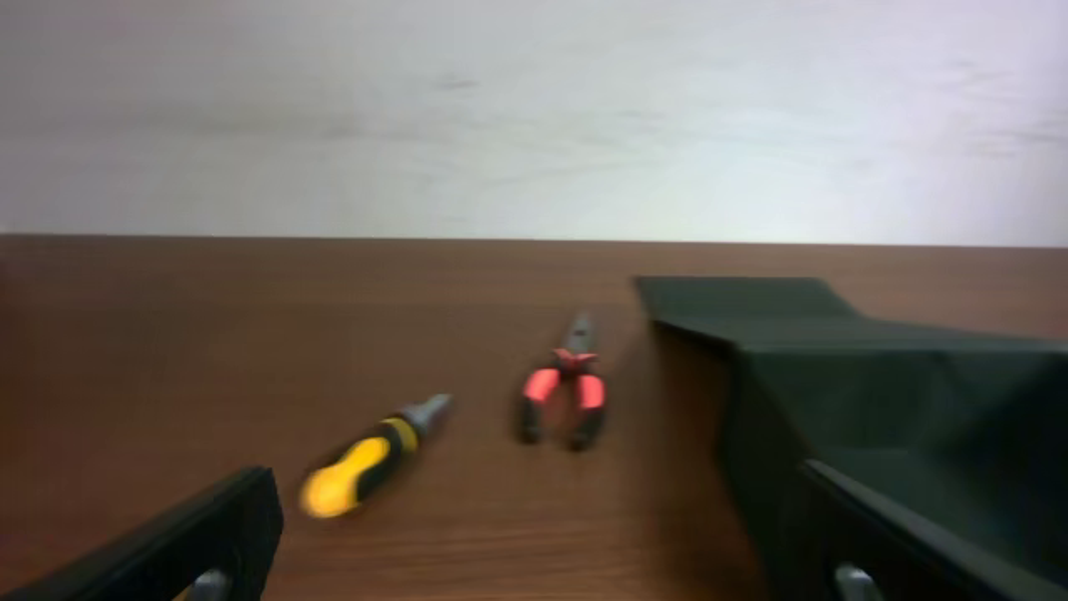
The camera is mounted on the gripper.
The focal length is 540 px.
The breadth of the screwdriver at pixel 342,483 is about 26 mm.
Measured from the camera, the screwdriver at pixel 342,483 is 273 mm away.
